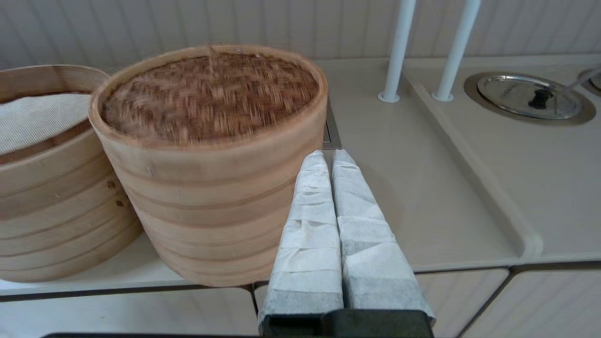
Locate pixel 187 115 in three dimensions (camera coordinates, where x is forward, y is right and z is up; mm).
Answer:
(311, -119, 56)

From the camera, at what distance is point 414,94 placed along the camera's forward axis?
0.788 metres

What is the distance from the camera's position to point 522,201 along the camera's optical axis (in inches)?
21.17

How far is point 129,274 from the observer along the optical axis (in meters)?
0.436

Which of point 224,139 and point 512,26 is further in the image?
point 512,26

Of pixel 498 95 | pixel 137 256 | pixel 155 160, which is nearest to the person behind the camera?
pixel 155 160

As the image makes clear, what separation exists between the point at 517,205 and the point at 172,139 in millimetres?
521

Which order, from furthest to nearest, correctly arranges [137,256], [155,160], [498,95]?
[498,95]
[137,256]
[155,160]

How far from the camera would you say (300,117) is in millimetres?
302

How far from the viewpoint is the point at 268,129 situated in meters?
0.286

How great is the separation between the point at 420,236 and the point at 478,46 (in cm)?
79.3

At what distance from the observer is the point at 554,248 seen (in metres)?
0.465

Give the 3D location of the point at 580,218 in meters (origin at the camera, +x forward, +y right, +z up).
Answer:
(0.508, 0.468, -0.081)

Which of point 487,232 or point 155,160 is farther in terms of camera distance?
point 487,232

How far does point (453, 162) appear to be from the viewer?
0.607 meters

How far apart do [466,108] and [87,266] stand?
0.855m

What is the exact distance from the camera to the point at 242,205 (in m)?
0.318

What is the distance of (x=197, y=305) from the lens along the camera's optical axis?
0.470 m

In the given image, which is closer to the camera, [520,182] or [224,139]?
[224,139]

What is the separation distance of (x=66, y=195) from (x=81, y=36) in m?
0.717

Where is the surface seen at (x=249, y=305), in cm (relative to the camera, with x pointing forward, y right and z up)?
(48.0, -8.5, -21.5)

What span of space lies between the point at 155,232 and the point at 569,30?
1.282 metres

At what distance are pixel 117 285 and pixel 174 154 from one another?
0.282 m
